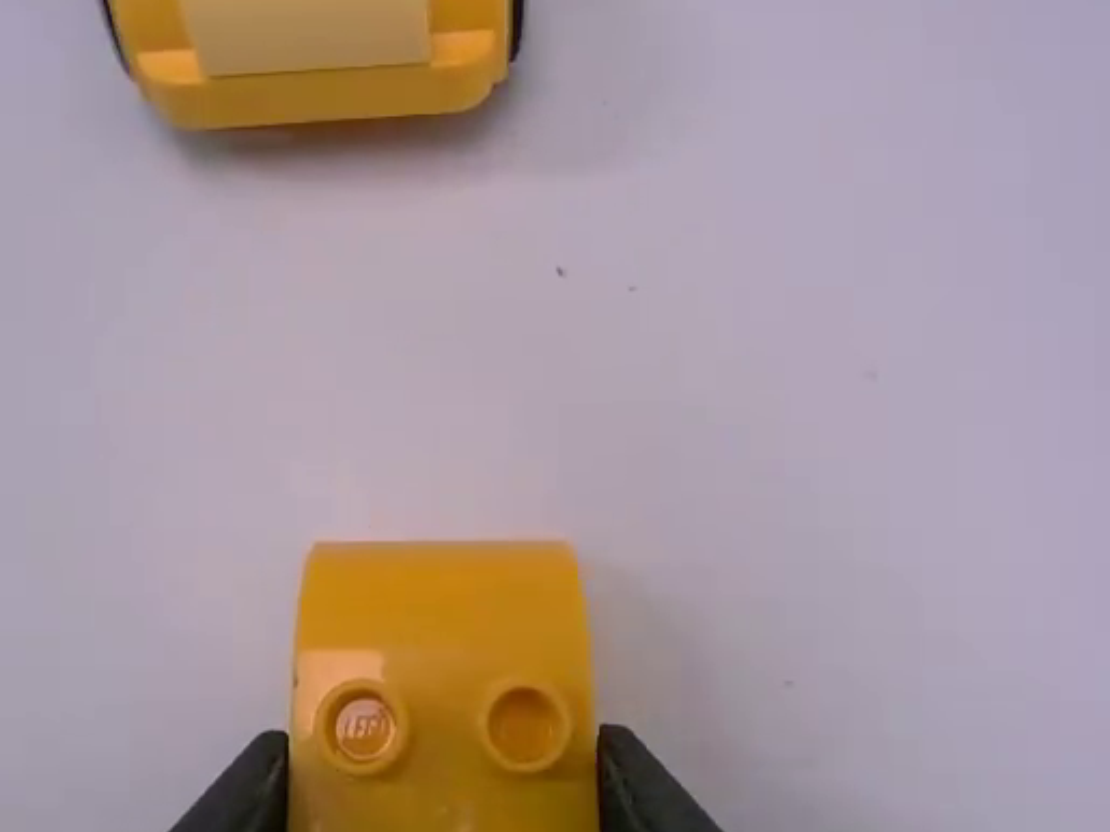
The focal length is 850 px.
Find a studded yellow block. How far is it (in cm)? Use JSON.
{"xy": [442, 826], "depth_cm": 8.2}
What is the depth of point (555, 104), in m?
0.139
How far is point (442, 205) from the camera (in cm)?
13.3
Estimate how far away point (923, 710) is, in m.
0.107
